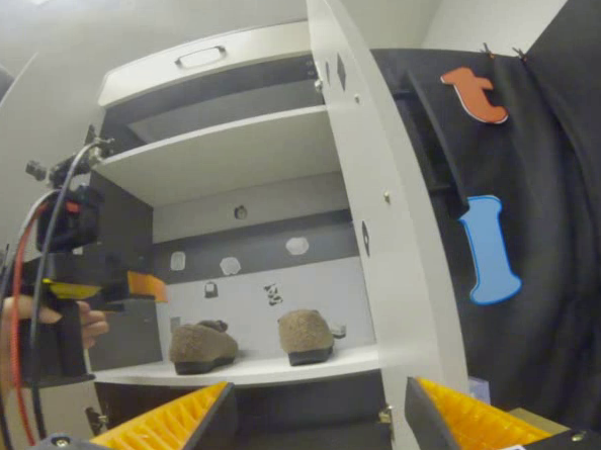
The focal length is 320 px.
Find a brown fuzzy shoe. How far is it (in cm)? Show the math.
Location: (304, 328)
Opposite edges: (281, 339), (332, 333)
Size in the image = sqrt((332 - 281)^2 + (339 - 333)^2) = 51 px
True size: about 7.1 cm
Distance from the camera = focal length * true size / size in the image = 320 * 7.1 / 51 = 44.5 cm
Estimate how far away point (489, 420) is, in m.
0.092
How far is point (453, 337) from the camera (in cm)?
14.9
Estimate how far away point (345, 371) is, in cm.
37.9
